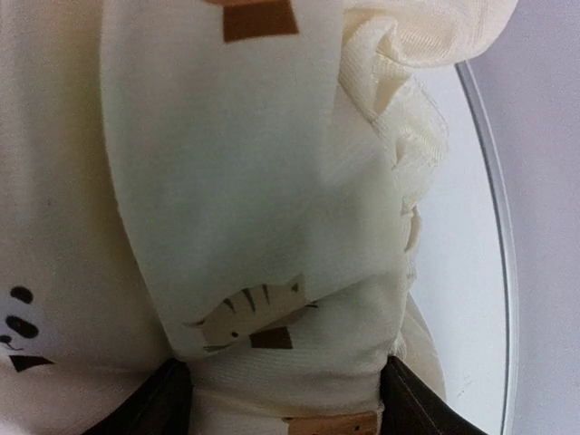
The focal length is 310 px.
**Question:** Who is nearer to the camera, the point at [227, 112] or the point at [476, 86]?
**Answer:** The point at [227, 112], it seems.

**Question:** Who is nearer to the camera, the point at [357, 242] or the point at [441, 316]?
**Answer:** The point at [357, 242], it seems.

**Question:** Who is nearer to the camera, the point at [455, 364] or the point at [96, 120]?
**Answer:** The point at [96, 120], it seems.

**Question:** I'm wondering how far the point at [96, 120] is from the point at [441, 316].
**Answer:** Roughly 9.4 inches in a straight line.

**Question:** How far away from the viewer does the point at [223, 239] sit?
**Answer:** I'd say 3.1 inches.

**Question:** From the point at [223, 239], how far is the point at [476, 86]?
**Answer:** roughly 9.5 inches

